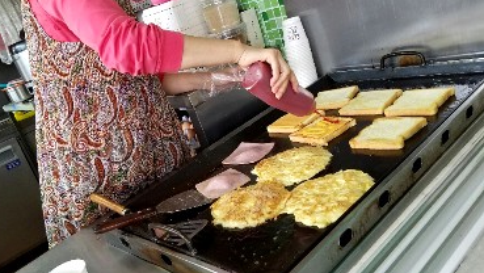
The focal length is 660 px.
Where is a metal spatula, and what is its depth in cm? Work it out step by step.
Position in the image: (160, 209)
Edge pixels: (95, 227), (213, 198)
Span in pixels = sqrt((213 - 95)^2 + (227 - 198)^2) = 122 px
Actual span ≈ 22.1 cm
Depth = focal length * actual span / span in pixels = 660 * 22.1 / 122 = 119.6 cm
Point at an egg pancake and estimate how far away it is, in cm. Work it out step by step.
Position in the image: (327, 197)
Edge pixels: (287, 213), (373, 179)
Span in pixels = sqrt((373 - 287)^2 + (213 - 179)^2) = 92 px
Actual span ≈ 15.2 cm
Depth = focal length * actual span / span in pixels = 660 * 15.2 / 92 = 109.0 cm
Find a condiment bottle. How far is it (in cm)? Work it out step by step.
Position in the image: (265, 92)
Edge pixels: (245, 72), (312, 110)
Span in pixels = sqrt((312 - 245)^2 + (110 - 72)^2) = 77 px
Actual span ≈ 13.4 cm
Depth = focal length * actual span / span in pixels = 660 * 13.4 / 77 = 114.9 cm
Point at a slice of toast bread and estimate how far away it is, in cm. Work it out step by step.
Position in the image: (387, 133)
Edge pixels: (349, 145), (425, 121)
Span in pixels = sqrt((425 - 349)^2 + (145 - 121)^2) = 80 px
Actual span ≈ 15.0 cm
Depth = focal length * actual span / span in pixels = 660 * 15.0 / 80 = 123.8 cm
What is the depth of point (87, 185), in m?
1.337
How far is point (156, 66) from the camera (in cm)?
110.9
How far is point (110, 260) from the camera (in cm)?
115.7
